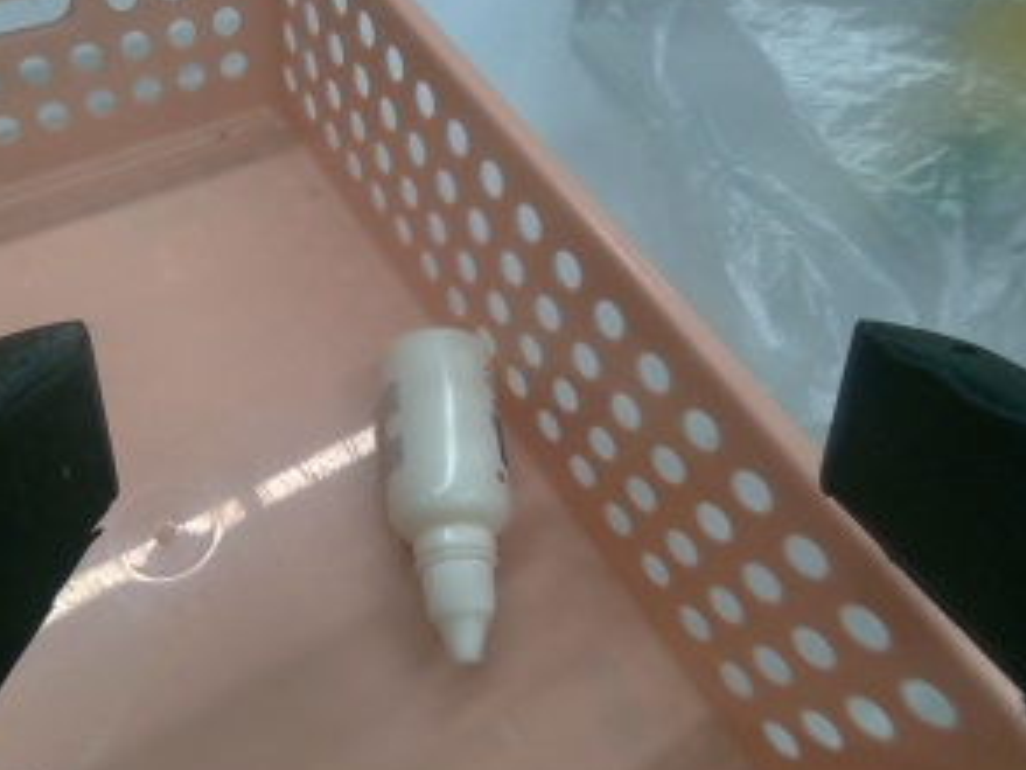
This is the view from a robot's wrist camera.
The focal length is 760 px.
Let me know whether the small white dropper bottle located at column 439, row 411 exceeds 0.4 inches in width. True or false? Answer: true
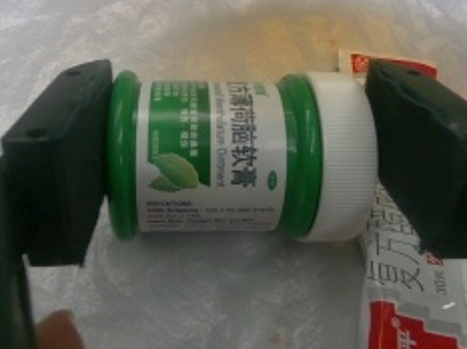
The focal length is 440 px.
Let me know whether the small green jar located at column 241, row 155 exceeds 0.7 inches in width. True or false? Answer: true
